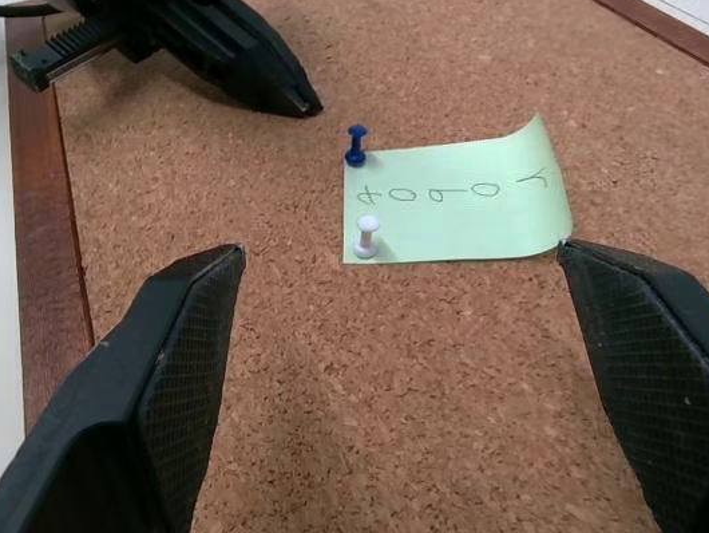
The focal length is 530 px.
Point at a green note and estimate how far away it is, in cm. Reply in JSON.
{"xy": [480, 198], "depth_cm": 17.5}
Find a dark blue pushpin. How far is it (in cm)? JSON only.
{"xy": [355, 157], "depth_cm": 18.7}
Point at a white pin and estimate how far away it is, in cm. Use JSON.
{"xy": [364, 245], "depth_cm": 15.9}
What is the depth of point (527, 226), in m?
0.166
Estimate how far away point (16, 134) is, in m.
0.208
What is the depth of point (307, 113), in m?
0.208
